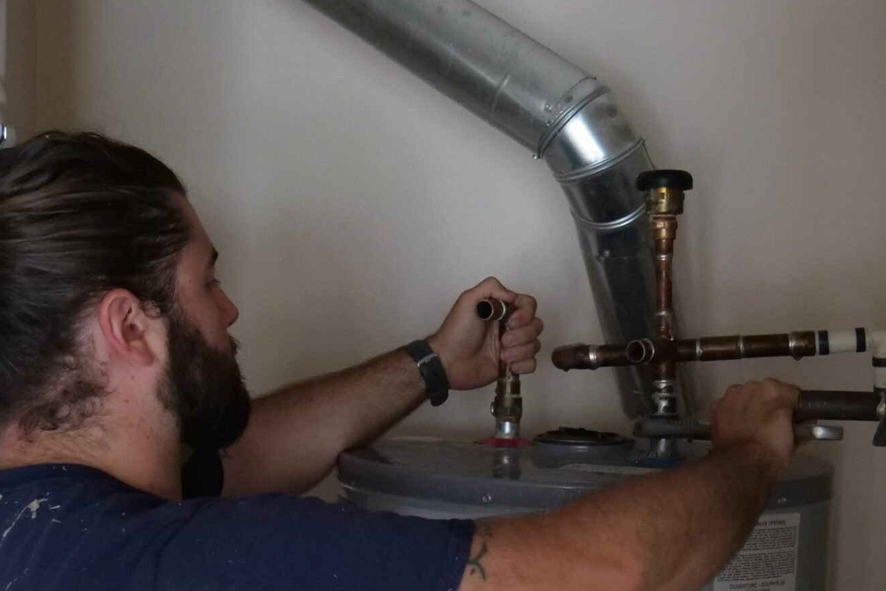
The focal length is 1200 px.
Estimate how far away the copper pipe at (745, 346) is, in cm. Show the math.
Endpoints: (673, 349), (819, 344)
Actual size ≈ 14.7 cm
Size in the image = √((819 − 673)² + (349 − 344)²) = 146 px
Distance from the camera = focal length × actual size / size in the image = 1200 × 14.7 / 146 = 120.8 cm
